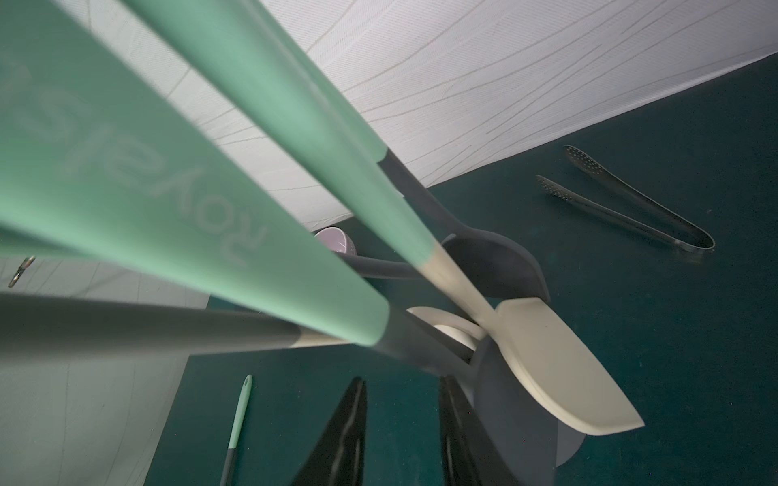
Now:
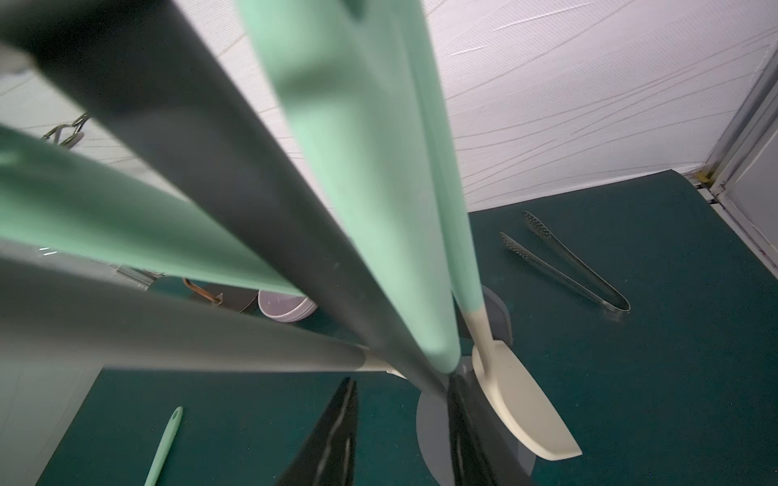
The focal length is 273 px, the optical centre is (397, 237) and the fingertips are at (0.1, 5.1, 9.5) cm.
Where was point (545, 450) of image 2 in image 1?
[588, 425]
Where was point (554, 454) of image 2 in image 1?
[601, 428]
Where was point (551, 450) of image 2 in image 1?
[595, 425]
